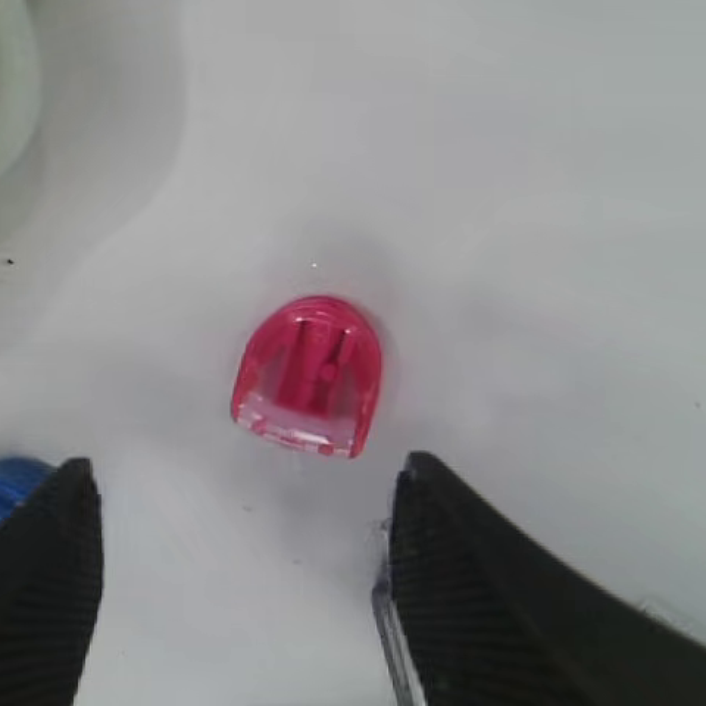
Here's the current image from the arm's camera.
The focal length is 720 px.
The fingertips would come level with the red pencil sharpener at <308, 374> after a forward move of 0.06 meters.
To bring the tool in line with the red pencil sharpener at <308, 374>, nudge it right.
